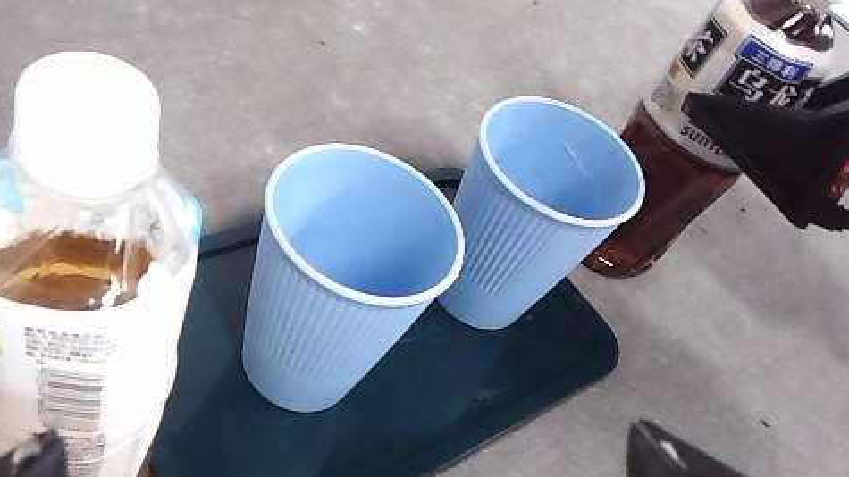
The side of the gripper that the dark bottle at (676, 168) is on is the right.
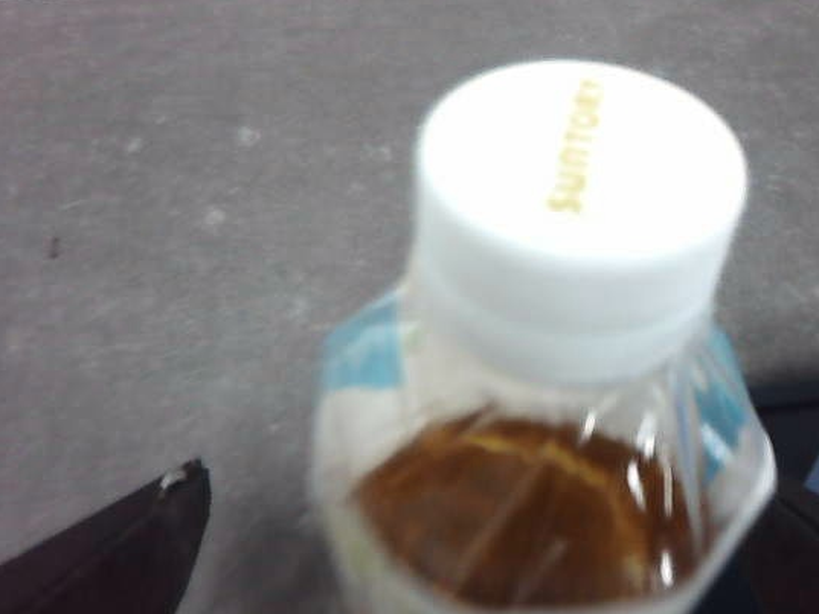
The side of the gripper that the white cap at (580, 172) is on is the right.
